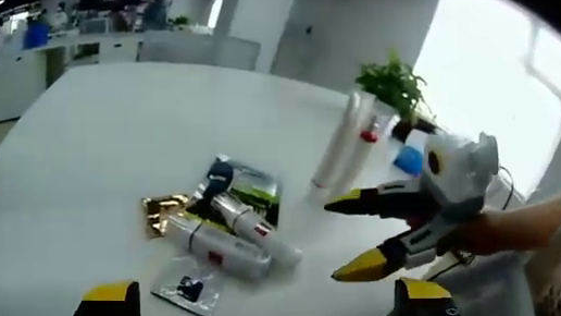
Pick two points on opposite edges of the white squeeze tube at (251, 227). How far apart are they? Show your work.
True span ≈ 12.3 cm
Edge pixels: (215, 196), (294, 265)
Span in pixels = √((294 - 215)² + (265 - 196)²) = 105 px
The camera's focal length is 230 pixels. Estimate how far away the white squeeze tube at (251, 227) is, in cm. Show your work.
Depth = focal length × true span / span in pixels = 230 × 12.3 / 105 = 26.9 cm
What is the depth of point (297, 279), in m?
0.243
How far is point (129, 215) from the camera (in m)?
0.244
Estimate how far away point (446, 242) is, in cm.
15.6
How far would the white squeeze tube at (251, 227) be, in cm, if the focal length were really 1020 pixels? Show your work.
Depth = focal length × true span / span in pixels = 1020 × 12.3 / 105 = 119.5 cm
